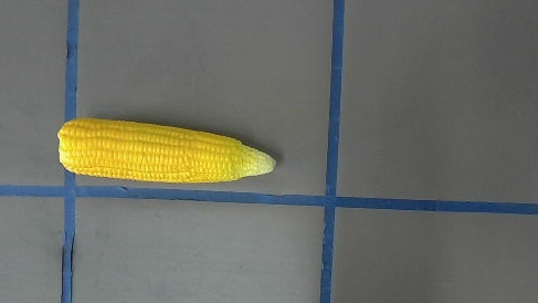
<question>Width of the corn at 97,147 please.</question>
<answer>4.7 centimeters</answer>
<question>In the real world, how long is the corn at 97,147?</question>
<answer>17.9 centimeters</answer>
